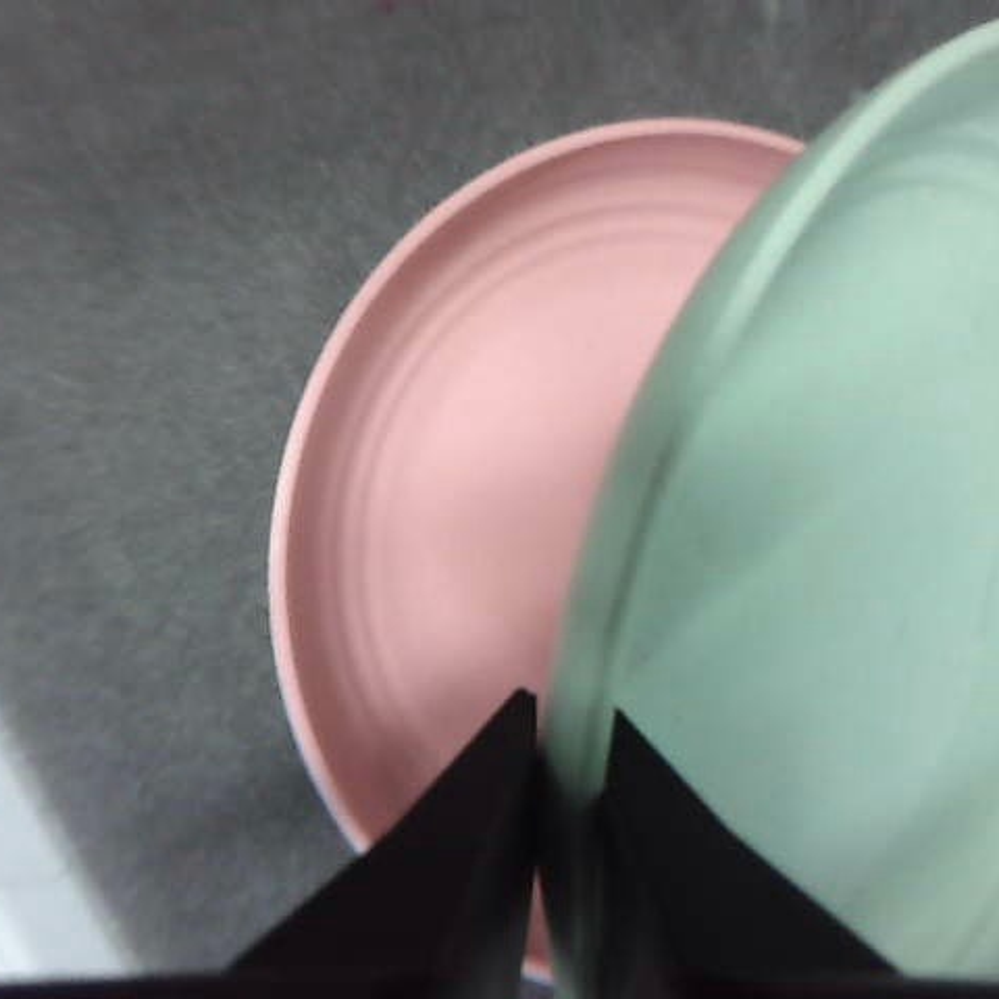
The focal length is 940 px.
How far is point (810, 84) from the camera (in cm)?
27.1
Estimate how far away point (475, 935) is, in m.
0.079
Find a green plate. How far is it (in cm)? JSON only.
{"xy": [891, 583], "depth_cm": 14.2}
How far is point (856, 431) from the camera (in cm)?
13.1
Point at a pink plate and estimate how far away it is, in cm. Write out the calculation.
Pixel: (475, 379)
Opposite edges: (312, 775), (619, 126)
Span in the image = √((619 - 312)² + (775 - 126)²) = 718 px
Physical span ≈ 15.1 cm
Depth = focal length · physical span / span in the image = 940 · 15.1 / 718 = 19.8 cm
